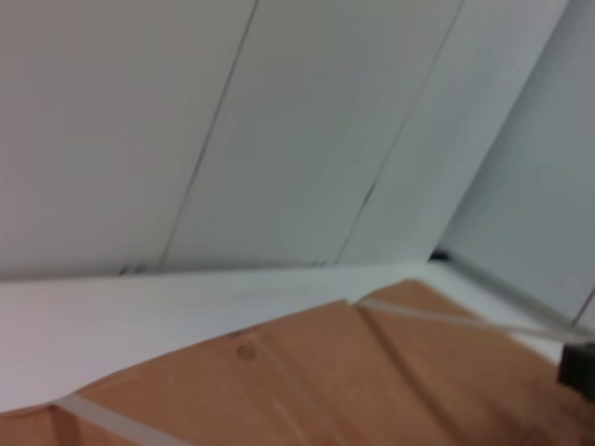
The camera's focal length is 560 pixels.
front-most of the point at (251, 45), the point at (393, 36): the point at (251, 45)
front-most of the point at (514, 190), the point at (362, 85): the point at (362, 85)
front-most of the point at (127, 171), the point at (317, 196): the point at (127, 171)
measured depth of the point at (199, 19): 57 centimetres
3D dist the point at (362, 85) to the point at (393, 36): 8 centimetres
